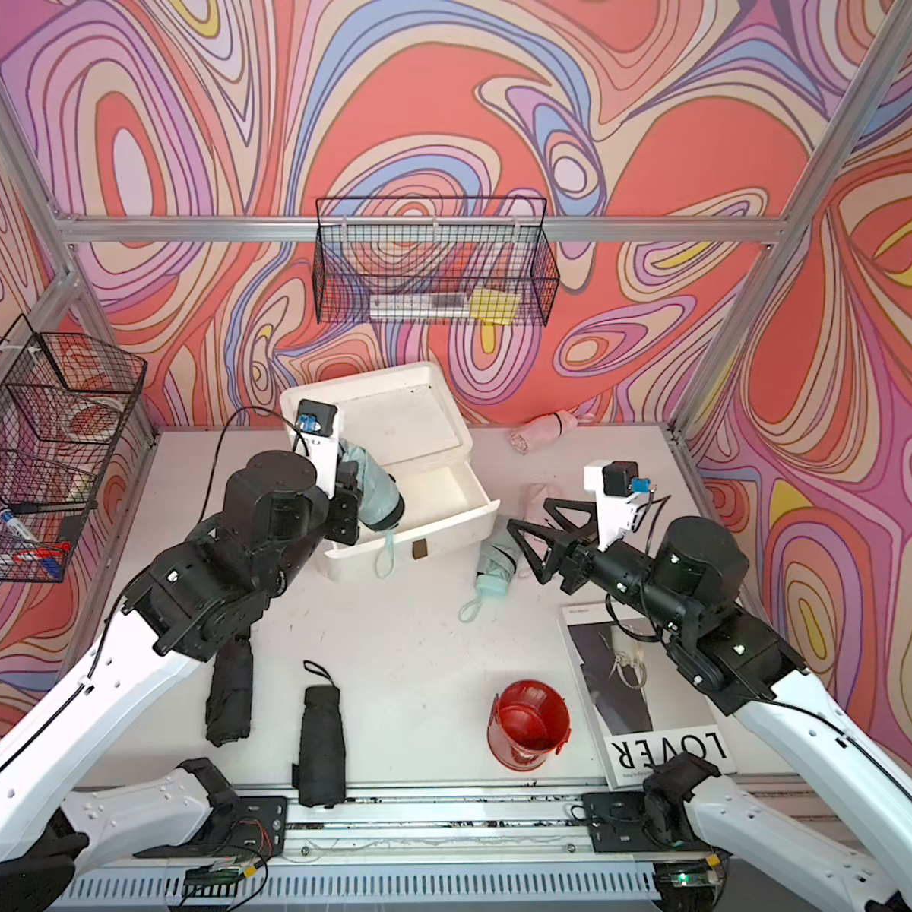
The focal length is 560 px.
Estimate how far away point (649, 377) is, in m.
1.178
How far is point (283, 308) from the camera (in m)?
1.055
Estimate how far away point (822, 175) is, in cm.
83.5
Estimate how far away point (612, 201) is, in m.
0.906
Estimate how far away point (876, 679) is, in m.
0.767
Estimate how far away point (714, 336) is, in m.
1.088
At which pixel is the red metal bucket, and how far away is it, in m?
(530, 720), 0.833 m
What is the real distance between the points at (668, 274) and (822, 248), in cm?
22.1
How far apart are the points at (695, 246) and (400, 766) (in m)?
0.977
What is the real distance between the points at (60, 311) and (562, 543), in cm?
83.9
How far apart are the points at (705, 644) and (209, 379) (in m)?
1.012
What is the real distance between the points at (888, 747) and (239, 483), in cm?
92.2
